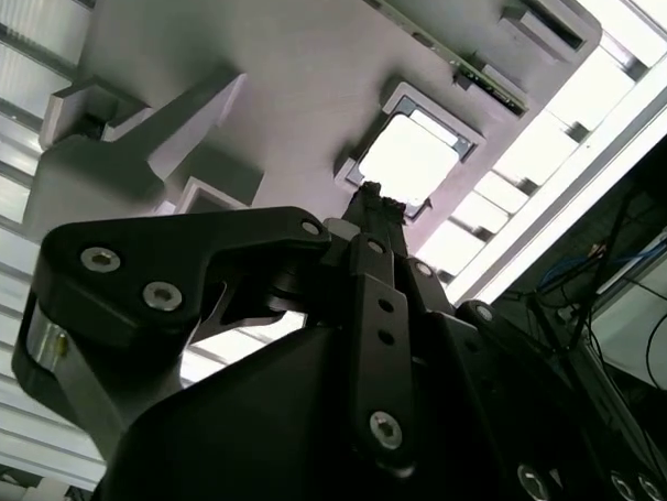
pixel column 416, row 45 range from camera: 21.6 cm.
pixel column 331, row 102 range from camera: 23.2 cm.
pixel column 173, row 262 range from camera: 8.2 cm.
